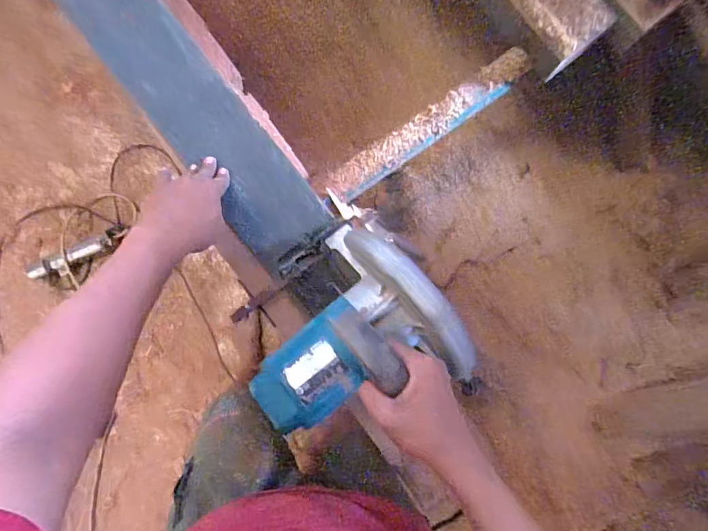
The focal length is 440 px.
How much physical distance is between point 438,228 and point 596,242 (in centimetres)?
36.9

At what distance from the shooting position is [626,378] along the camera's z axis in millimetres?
917

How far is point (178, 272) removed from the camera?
141.4cm

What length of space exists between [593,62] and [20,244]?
1677 millimetres

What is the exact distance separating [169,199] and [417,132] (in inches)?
18.49

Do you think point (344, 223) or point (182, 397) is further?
point (182, 397)

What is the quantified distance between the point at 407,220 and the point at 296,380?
2.122 feet

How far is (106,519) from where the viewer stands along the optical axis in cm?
138.1

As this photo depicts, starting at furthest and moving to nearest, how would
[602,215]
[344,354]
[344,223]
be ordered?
[602,215] → [344,223] → [344,354]

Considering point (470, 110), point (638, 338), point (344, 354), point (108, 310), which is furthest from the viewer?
point (638, 338)

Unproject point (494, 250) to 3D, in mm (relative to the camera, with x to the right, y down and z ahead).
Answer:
(311, -34, 974)

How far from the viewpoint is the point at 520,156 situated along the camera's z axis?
104.2 centimetres

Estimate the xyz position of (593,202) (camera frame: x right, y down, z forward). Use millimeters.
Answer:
(557, -147, 1024)

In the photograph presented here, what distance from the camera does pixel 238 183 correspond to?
62.5cm

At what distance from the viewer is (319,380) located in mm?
476

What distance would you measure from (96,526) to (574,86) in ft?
5.93

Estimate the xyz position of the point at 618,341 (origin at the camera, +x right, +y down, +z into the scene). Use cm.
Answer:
(56.6, 16.3, 94.2)

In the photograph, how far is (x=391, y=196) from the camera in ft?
3.58

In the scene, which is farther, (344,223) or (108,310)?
(344,223)

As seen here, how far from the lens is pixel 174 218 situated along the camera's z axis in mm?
450

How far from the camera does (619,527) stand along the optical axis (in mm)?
935

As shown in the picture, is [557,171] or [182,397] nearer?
[557,171]

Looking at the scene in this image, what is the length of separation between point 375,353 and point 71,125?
1.67m
